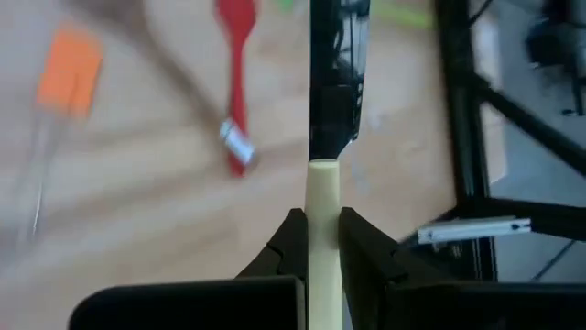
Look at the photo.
Query: Estimate, in the real 3D scene, the distance from the surface at (37, 71) to the table knife at (326, 110). Use a full sentence.
Result: The actual distance between the surface at (37, 71) and the table knife at (326, 110) is close to 9.2 inches.
Query: Where along the depth axis is the table knife at (326, 110), counting from the camera? Use a full sentence.
Result: The camera sees the table knife at (326, 110) at a depth of 4.1 inches.
Query: Is it the surface at (37, 71) or the surface at (255, 189) that's farther from the camera? Use a full sentence.
Result: Comparing how far the surface at (37, 71) and the surface at (255, 189) are from the camera, the farther is the surface at (255, 189).
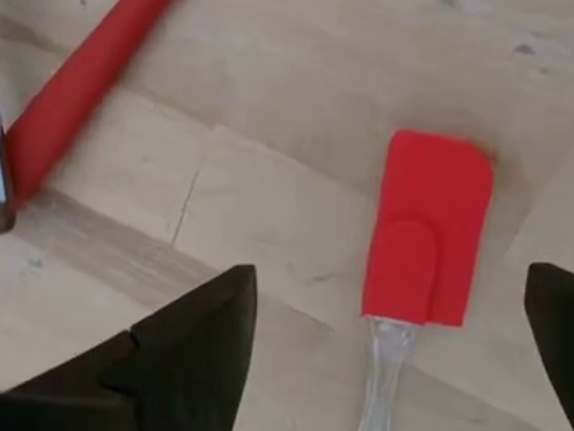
Query: Estimate, in the real 3D scene, the distance from the red mini spatula at (426, 225) to the red spoon at (126, 30). Use a full sentence.
Result: The actual distance between the red mini spatula at (426, 225) and the red spoon at (126, 30) is close to 4.2 inches.
Query: Where along the depth axis is the surface at (278, 319), counting from the camera? Use a full sentence.
Result: The camera sees the surface at (278, 319) at a depth of 7.2 inches.
Query: Is it the red spoon at (126, 30) or the surface at (13, 363) that's farther from the camera? Use a full sentence.
Result: Comparing how far the red spoon at (126, 30) and the surface at (13, 363) are from the camera, the farther is the surface at (13, 363).
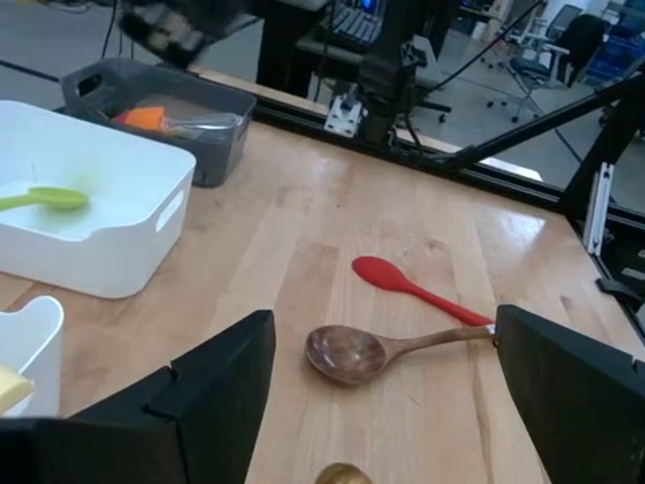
Query: Estimate, in the real 3D scene, the distance from the surface at (402, 26) to the surface at (116, 124). Use a full sentence.
Result: The actual distance between the surface at (402, 26) and the surface at (116, 124) is close to 15.9 inches.
Query: Where along the depth axis is the surface at (440, 182), counting from the camera? Use a full sentence.
Result: The camera sees the surface at (440, 182) at a depth of 27.6 inches.
Query: Is it the surface at (402, 26) or the surface at (415, 391) that's farther from the camera? Use a full sentence.
Result: Comparing how far the surface at (402, 26) and the surface at (415, 391) are from the camera, the farther is the surface at (402, 26).
